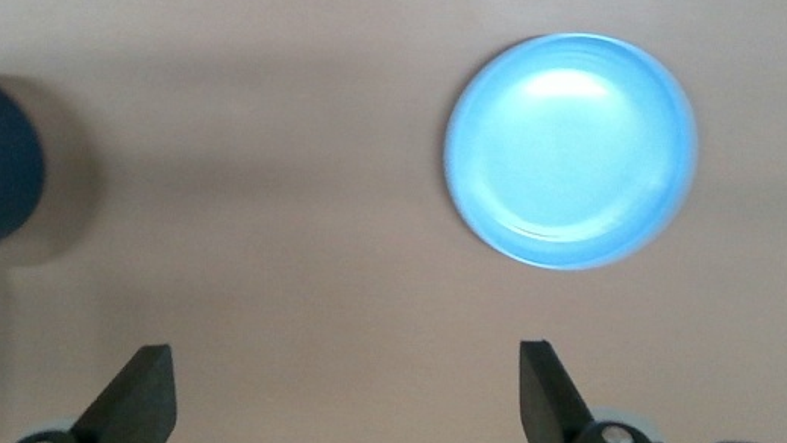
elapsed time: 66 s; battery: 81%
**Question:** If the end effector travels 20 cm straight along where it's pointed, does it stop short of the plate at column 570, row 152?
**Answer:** Yes

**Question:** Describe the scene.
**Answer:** A shiny light blue plate sits on a plain beige surface at the upper right. Part of a dark blue rounded object shows at the left edge, casting a shadow. Two dark gripper fingers reach in from the bottom.

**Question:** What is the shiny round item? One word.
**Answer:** Plate

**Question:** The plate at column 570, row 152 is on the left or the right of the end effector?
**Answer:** Right

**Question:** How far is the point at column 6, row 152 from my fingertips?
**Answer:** 41.9 cm

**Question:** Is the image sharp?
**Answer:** No, it looks somewhat soft and slightly grainy.

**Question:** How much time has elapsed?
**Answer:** 66 seconds

